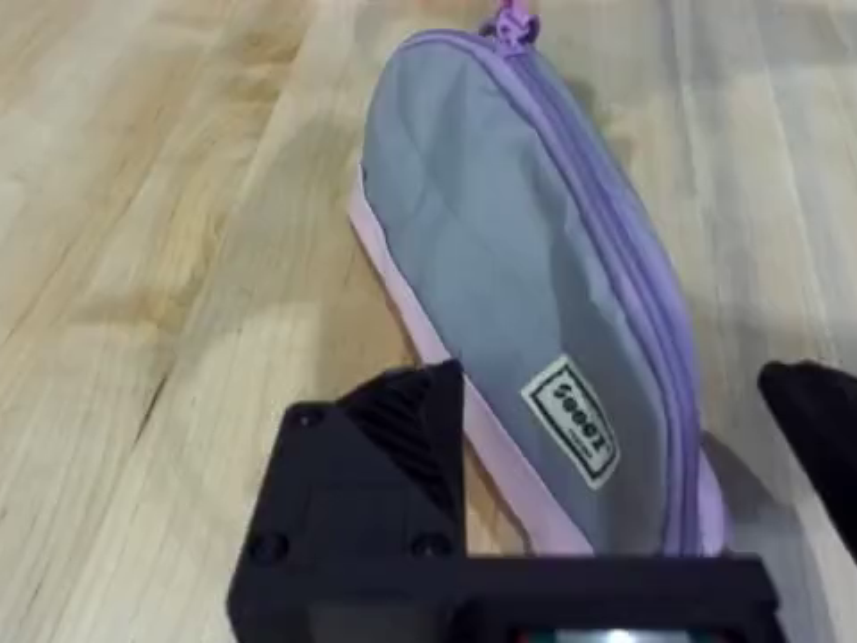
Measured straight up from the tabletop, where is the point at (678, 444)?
78 millimeters
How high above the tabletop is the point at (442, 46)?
89 millimeters
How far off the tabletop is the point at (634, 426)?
71 millimeters
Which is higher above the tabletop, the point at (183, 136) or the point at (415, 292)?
the point at (415, 292)
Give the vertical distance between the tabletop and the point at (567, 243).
85 millimeters
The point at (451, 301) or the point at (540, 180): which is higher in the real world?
the point at (540, 180)
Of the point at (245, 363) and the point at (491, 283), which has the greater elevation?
the point at (491, 283)
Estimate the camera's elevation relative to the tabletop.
235 millimeters
